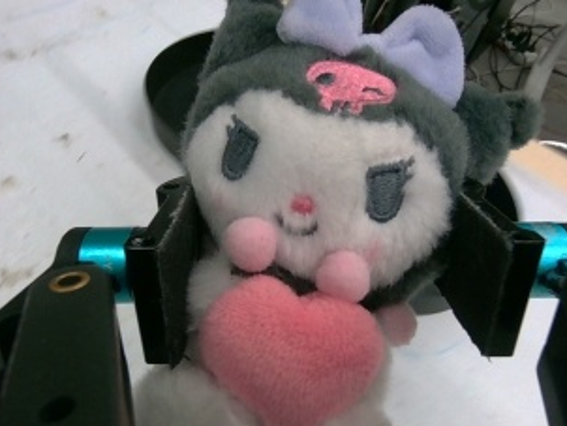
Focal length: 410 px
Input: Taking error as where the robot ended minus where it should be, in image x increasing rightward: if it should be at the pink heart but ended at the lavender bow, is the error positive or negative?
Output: Positive.
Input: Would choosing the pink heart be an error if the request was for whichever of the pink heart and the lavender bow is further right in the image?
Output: Yes.
